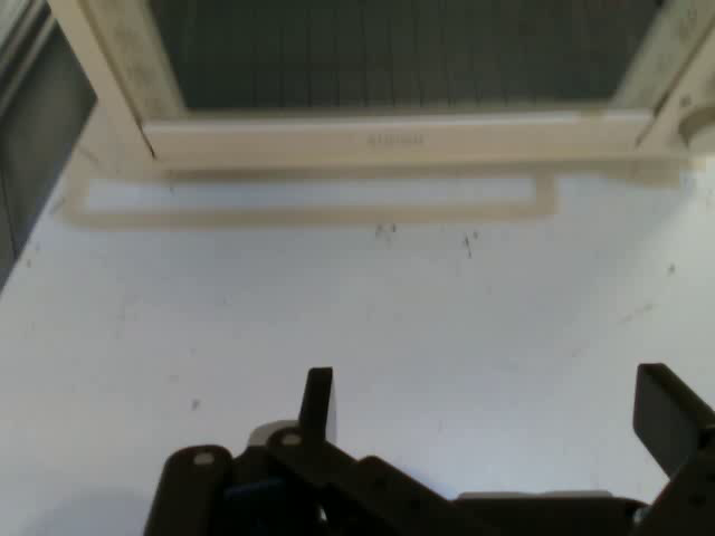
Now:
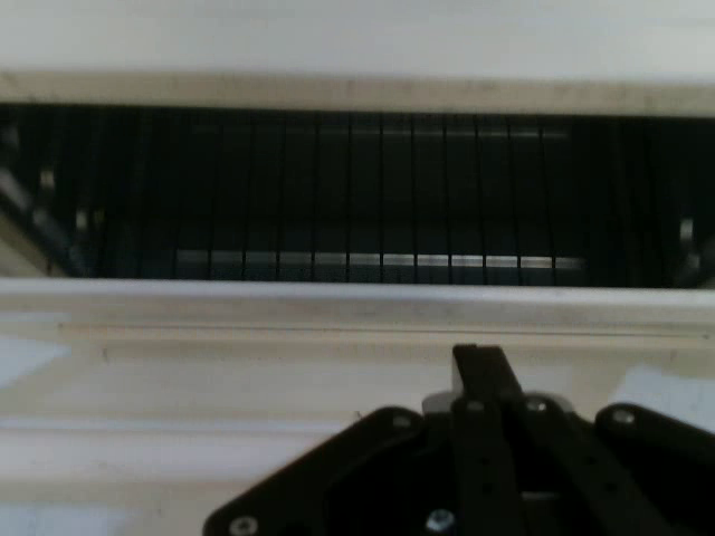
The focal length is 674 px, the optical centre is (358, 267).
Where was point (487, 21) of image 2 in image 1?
out of view
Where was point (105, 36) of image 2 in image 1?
out of view
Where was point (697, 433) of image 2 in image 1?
on the gripper
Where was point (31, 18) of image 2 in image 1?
out of view
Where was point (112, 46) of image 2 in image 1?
out of view
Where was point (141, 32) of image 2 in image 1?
out of view
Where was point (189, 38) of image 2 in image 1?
out of view
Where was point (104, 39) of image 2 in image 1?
out of view
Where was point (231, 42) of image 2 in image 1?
out of view
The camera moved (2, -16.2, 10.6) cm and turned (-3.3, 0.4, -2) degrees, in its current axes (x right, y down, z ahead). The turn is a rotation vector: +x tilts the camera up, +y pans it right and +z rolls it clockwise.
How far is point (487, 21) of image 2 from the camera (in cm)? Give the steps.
Same point in image 1: out of view, so can't triangulate
Depth by eye ≈ 19.7 cm
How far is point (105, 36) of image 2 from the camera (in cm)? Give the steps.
Same point in image 1: out of view, so can't triangulate
Depth by eye ≈ 19.3 cm
